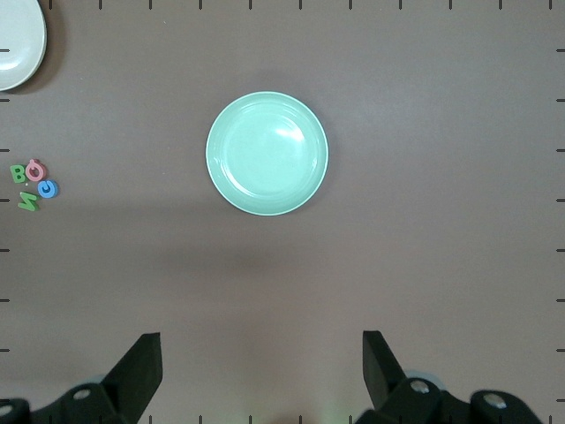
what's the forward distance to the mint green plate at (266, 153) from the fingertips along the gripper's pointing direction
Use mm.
424
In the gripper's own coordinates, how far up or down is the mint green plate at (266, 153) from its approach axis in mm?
112 up
